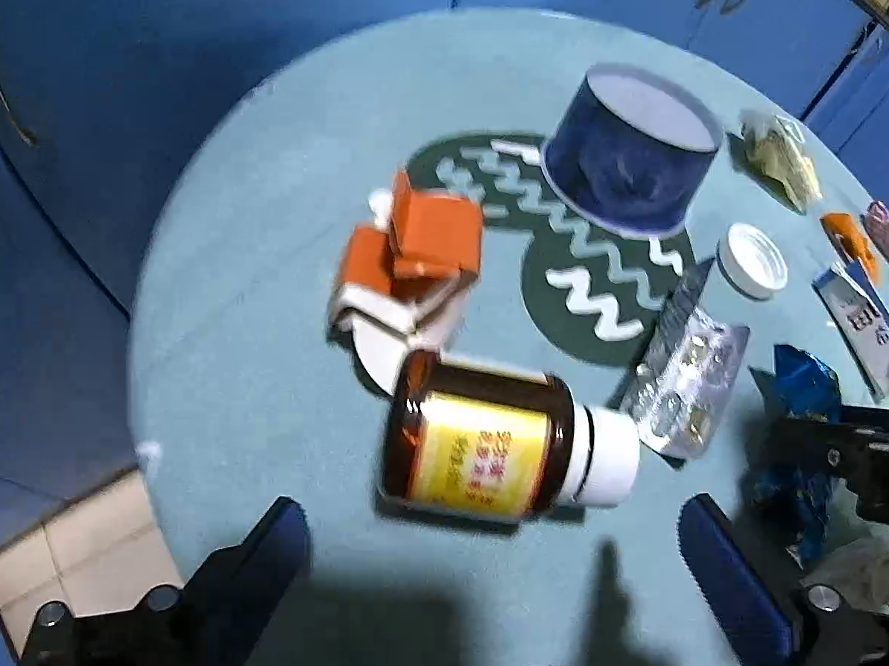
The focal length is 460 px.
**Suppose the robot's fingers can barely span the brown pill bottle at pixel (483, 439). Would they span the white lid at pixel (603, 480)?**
yes

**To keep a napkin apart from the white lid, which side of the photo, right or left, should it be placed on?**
left

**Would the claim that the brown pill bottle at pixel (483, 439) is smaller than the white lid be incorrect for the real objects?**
yes

